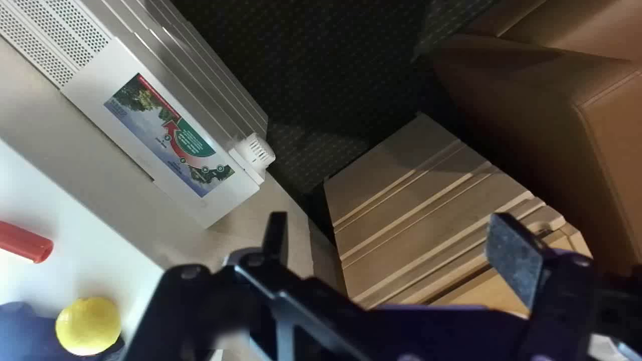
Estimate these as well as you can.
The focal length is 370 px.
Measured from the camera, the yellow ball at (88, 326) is 43.7cm away.
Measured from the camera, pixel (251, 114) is 90.7cm away.
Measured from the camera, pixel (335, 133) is 124.3cm away.
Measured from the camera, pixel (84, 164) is 47.4cm away.
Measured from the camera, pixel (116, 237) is 44.4cm away.
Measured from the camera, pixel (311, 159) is 127.8cm away.
